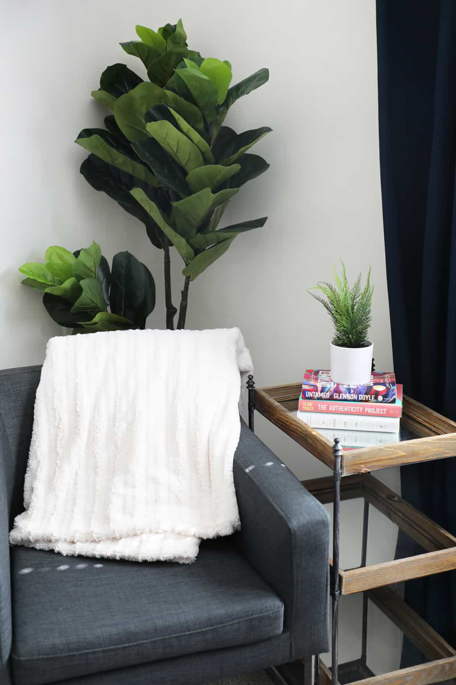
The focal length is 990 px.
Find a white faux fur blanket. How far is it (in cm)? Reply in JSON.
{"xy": [135, 445], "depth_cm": 219.5}
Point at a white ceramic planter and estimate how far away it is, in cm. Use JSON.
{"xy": [351, 364], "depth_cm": 222.3}
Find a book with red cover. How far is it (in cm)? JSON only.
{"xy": [354, 406], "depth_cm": 219.6}
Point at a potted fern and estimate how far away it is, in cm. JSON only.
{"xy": [348, 328], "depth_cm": 222.6}
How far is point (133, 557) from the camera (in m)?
2.05
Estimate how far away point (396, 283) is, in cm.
247.5
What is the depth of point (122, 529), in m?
2.10
